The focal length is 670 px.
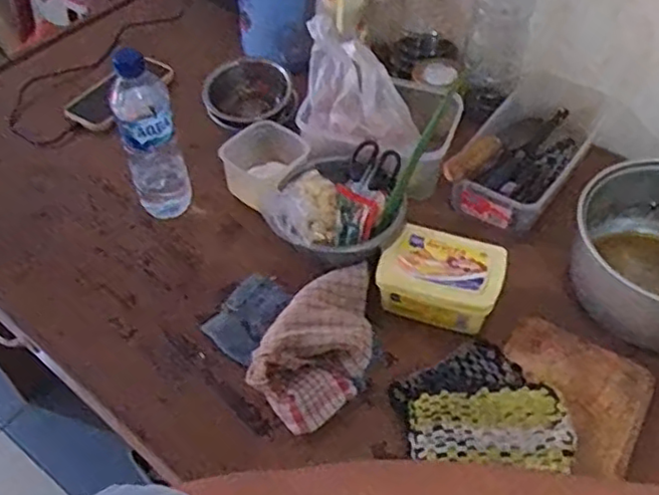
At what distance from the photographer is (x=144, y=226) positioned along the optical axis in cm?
84.3

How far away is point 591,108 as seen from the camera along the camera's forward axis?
92.0cm

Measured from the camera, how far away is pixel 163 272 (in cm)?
82.6

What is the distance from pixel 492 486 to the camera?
0.29 metres

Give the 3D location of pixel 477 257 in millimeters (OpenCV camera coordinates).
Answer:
(164, 11, 744)

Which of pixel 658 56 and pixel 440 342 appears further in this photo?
pixel 658 56

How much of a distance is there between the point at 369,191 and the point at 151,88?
0.29 metres

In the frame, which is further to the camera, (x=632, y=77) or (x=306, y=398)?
(x=632, y=77)

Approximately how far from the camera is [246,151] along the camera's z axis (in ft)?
2.94

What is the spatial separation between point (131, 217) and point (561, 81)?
61.1cm

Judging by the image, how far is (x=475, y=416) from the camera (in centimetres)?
66.1

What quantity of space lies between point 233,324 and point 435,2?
21.57 inches

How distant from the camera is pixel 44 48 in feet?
3.63

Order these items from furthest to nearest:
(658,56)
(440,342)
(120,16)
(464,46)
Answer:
1. (120,16)
2. (464,46)
3. (658,56)
4. (440,342)

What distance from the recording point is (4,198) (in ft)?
3.52

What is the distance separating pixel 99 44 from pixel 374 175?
24.04 inches

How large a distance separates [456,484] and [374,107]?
0.58 metres

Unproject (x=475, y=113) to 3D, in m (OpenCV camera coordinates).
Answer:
(0.219, -0.200, 1.006)

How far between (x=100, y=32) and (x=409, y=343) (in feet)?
2.64

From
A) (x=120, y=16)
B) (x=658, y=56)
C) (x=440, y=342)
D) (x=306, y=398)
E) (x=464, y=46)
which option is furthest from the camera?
(x=120, y=16)

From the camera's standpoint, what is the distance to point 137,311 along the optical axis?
0.81 meters

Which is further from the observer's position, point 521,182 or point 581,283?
point 521,182

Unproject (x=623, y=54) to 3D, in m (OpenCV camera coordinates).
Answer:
(0.373, -0.245, 0.854)
